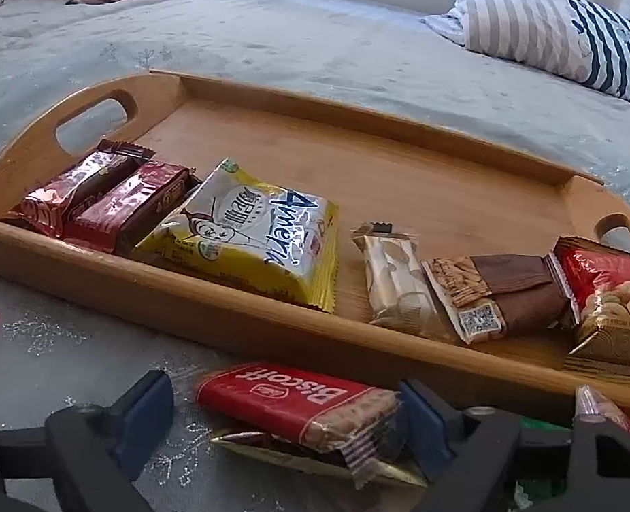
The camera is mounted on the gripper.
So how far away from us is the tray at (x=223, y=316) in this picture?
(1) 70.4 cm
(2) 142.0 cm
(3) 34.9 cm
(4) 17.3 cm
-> (4) 17.3 cm
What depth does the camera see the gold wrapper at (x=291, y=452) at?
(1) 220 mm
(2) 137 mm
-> (2) 137 mm
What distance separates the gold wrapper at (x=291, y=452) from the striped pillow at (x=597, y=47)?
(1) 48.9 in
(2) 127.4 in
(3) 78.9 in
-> (1) 48.9 in
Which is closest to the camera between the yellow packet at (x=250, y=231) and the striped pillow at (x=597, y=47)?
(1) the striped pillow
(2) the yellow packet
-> (2) the yellow packet
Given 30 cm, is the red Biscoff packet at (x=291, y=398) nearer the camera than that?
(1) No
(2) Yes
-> (2) Yes
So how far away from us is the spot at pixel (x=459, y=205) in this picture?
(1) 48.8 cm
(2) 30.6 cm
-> (2) 30.6 cm
